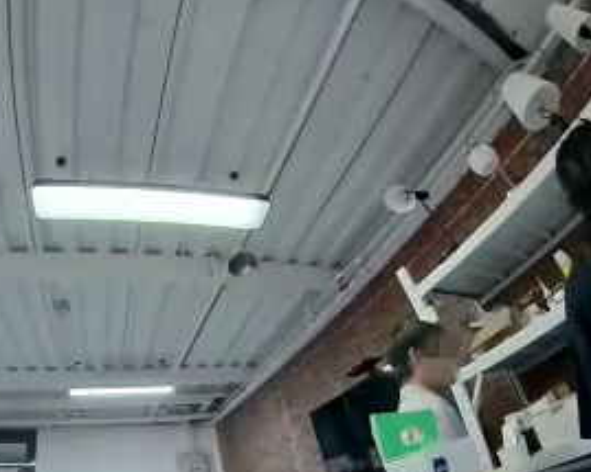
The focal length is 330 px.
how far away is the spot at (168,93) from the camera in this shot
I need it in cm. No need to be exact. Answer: 166 cm
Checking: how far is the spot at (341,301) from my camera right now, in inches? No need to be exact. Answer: 114 in
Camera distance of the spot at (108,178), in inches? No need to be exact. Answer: 71 in
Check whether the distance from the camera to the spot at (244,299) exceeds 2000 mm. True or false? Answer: true
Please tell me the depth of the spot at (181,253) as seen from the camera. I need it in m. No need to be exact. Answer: 2.48 m
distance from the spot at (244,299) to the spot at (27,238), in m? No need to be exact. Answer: 2.05 m
